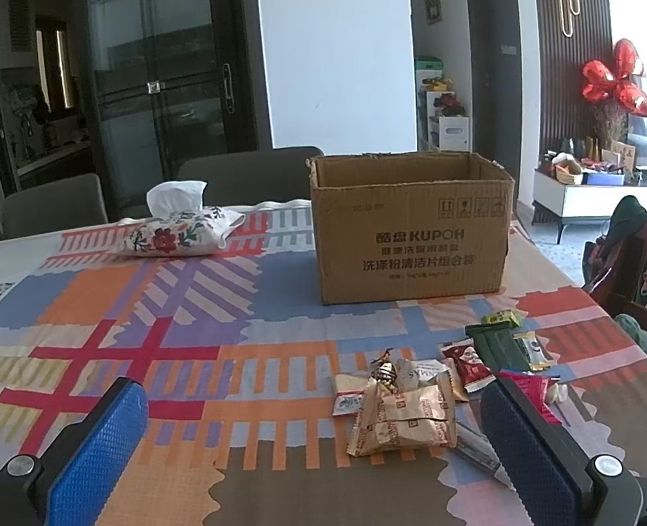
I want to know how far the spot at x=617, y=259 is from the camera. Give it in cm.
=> about 57.9 cm
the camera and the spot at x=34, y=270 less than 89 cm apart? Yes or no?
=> yes
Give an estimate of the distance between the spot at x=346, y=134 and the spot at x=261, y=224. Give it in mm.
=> about 944 mm
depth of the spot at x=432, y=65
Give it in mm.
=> about 3854 mm
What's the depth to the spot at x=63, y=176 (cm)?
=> about 227.9 cm
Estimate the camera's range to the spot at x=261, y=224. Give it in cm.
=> about 75.7 cm
